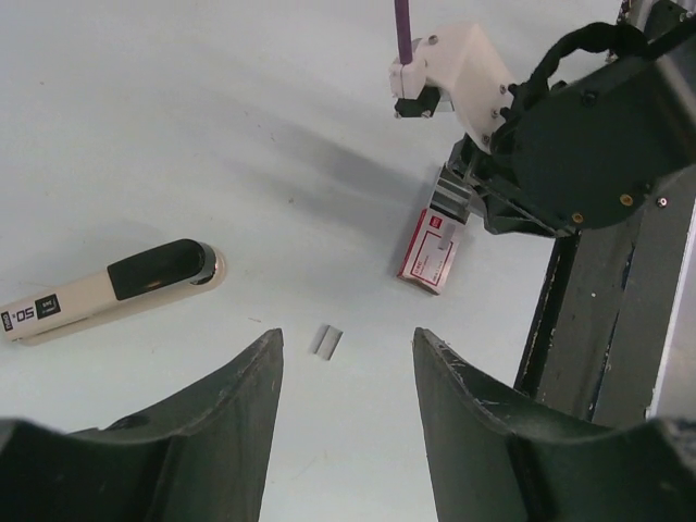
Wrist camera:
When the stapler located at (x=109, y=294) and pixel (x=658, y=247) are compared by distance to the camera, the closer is the stapler located at (x=109, y=294).
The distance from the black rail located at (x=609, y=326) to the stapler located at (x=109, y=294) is 42.9 cm.
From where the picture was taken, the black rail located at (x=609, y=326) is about 40.4 cm away.
